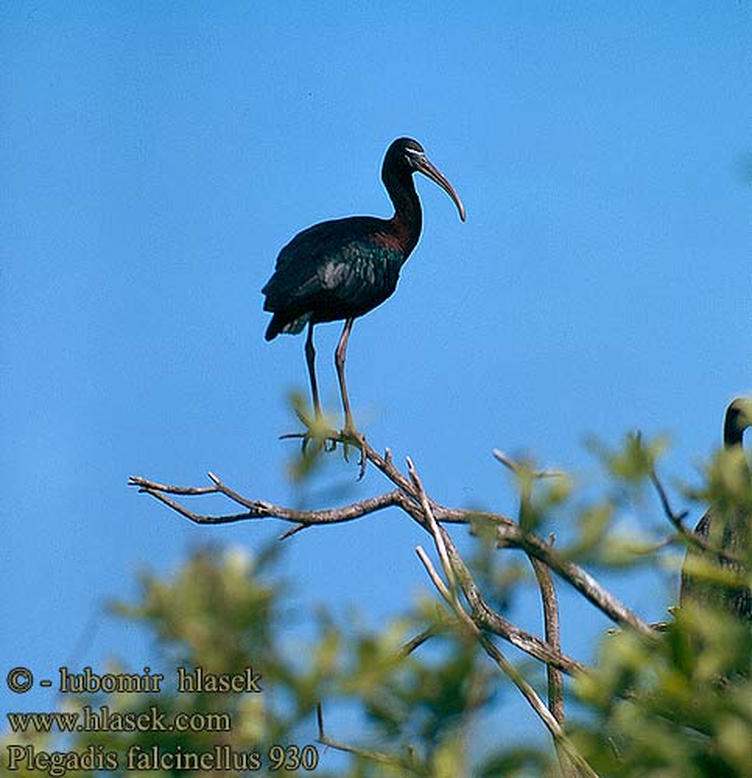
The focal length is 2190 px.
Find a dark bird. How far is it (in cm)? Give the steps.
Pixel: (349, 263)
Opposite edges: (315, 413), (424, 151)
Apparent size = sqrt((424 - 315)^2 + (413 - 151)^2) = 284 px
Physical size: about 41.0 cm
Depth = focal length * physical size / apparent size = 2190 * 41.0 / 284 = 316.2 cm
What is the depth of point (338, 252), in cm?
314.6
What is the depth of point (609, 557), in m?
1.405
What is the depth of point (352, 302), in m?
3.159
